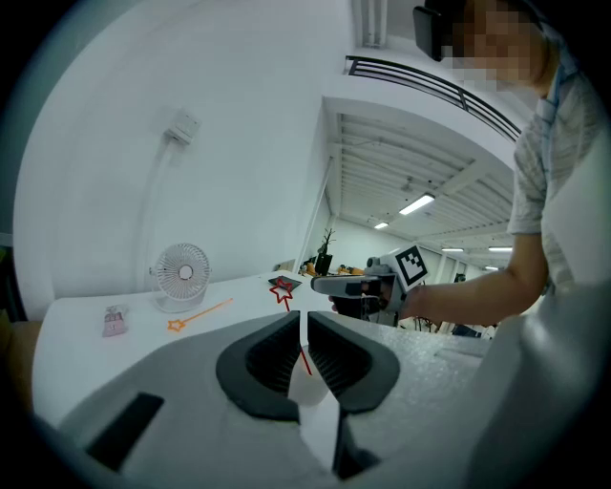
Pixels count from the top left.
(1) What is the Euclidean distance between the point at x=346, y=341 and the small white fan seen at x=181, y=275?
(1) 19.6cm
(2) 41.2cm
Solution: (2)
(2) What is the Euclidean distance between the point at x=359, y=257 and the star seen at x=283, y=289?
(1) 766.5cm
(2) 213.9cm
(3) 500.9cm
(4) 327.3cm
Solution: (3)
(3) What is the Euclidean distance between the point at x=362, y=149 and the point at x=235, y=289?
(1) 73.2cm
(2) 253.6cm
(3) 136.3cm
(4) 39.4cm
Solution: (2)
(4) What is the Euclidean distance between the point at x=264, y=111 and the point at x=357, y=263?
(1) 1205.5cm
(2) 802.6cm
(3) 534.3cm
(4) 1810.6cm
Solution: (3)
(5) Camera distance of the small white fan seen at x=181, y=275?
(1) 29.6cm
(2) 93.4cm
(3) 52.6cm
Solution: (1)
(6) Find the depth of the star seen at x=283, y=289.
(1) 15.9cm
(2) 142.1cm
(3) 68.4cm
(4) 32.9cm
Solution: (3)
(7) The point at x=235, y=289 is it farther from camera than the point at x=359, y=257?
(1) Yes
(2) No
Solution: (2)
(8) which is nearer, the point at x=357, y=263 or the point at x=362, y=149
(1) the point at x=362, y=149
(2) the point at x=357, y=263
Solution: (1)
